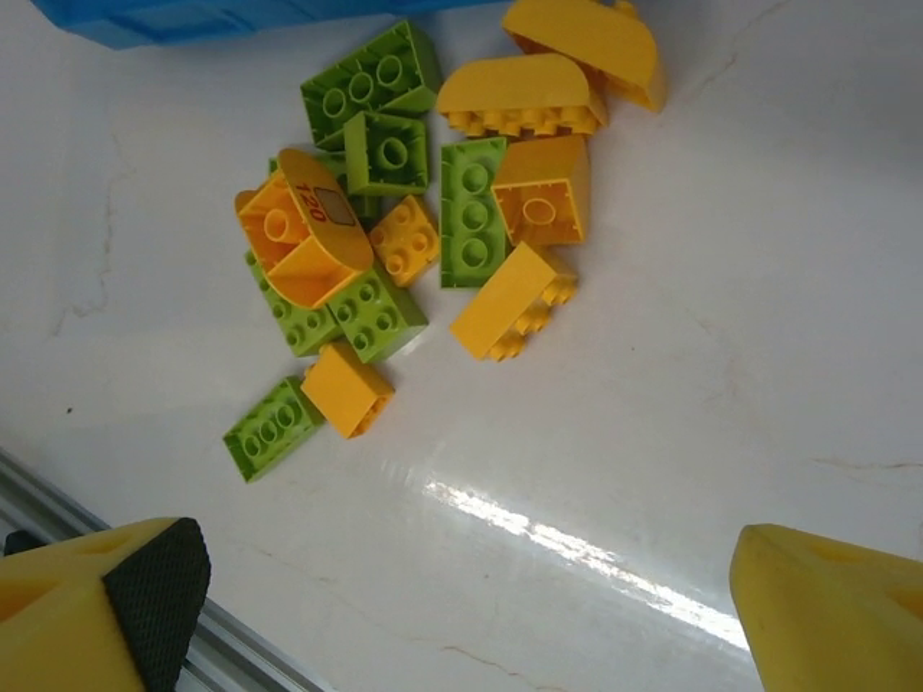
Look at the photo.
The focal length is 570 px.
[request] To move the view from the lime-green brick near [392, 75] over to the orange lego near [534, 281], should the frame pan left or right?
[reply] Right
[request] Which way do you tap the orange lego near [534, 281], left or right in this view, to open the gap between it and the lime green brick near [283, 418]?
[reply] Right
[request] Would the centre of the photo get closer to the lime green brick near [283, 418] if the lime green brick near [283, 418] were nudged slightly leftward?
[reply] No
